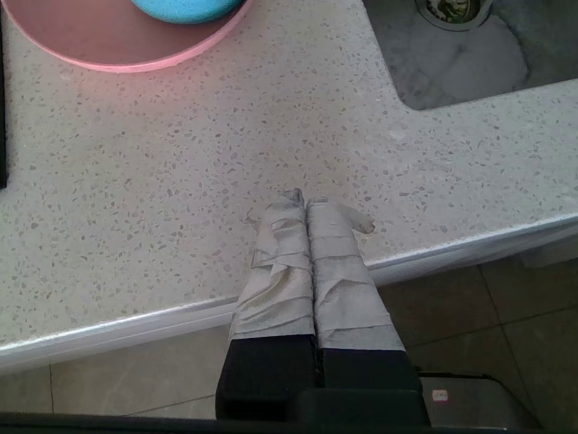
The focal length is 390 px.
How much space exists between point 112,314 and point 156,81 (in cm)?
17.3

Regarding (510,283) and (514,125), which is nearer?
(514,125)

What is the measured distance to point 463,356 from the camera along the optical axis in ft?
3.769

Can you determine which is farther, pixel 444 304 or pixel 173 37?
pixel 444 304

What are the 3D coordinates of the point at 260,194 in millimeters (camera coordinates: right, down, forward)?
(-19, -15, 272)

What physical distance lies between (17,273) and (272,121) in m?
0.206

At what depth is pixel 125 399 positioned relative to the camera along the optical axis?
3.484 ft

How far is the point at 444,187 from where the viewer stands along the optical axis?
0.276 m

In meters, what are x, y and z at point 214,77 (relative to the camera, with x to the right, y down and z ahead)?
(-0.056, -0.105, 0.295)

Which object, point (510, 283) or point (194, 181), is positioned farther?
point (510, 283)

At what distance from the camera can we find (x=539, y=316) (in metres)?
1.187

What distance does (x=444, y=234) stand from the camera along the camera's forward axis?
0.882 feet

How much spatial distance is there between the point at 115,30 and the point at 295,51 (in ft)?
0.466

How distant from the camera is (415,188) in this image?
0.275 metres

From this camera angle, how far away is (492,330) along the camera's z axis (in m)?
1.176

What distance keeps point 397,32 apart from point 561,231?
0.630 ft

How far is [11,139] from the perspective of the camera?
27.8 cm

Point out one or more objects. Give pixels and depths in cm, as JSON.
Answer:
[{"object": "plate", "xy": [117, 42], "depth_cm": 29.4}]
